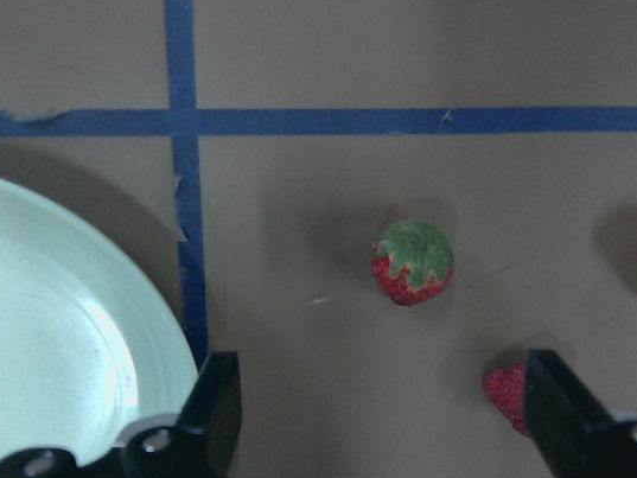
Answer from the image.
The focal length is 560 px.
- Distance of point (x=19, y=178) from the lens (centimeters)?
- About 20 centimeters.
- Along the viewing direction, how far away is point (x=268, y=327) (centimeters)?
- Approximately 23 centimeters.
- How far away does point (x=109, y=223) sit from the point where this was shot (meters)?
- Roughly 0.21 meters from the viewpoint.
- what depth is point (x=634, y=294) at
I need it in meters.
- 0.23 meters from the camera.
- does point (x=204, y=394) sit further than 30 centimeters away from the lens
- no
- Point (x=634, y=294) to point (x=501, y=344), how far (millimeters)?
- Close to 60 millimeters.
